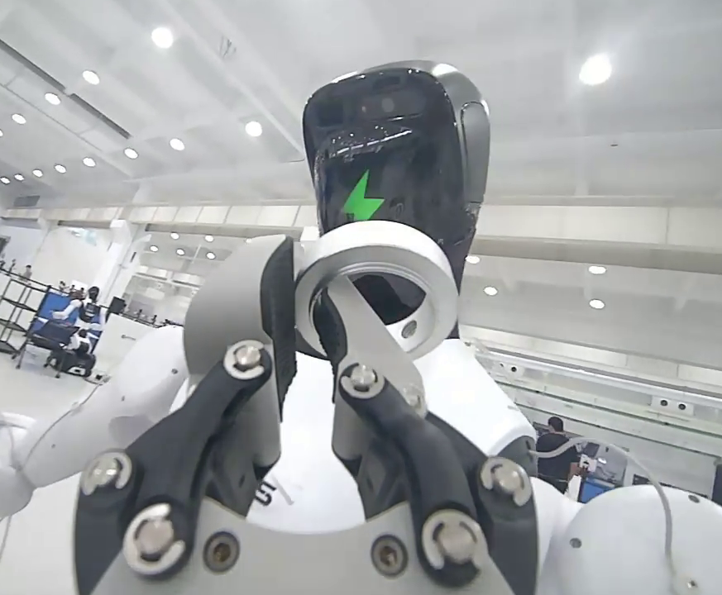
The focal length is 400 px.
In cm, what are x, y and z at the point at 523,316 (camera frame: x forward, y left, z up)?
(809.9, -310.4, -36.6)

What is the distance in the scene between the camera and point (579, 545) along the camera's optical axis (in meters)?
0.258

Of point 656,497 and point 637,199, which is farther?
point 637,199

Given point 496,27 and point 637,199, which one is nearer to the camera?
point 496,27

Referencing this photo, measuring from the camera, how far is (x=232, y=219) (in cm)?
768.2

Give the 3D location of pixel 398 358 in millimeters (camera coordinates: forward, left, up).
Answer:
(103, -9, -15)

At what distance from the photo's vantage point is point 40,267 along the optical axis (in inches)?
253.83

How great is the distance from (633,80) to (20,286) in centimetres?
837.0

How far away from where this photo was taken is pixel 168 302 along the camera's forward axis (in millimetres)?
7295

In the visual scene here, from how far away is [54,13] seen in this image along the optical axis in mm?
4414

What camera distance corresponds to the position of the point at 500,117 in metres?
5.243

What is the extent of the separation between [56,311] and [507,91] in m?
6.465

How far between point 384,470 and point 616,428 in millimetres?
9242

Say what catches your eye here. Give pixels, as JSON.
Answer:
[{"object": "metal ring", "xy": [367, 245]}]

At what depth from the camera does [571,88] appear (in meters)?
4.713

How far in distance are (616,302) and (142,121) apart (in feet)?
28.859

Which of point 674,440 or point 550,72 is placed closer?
point 550,72

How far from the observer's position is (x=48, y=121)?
626.8 cm
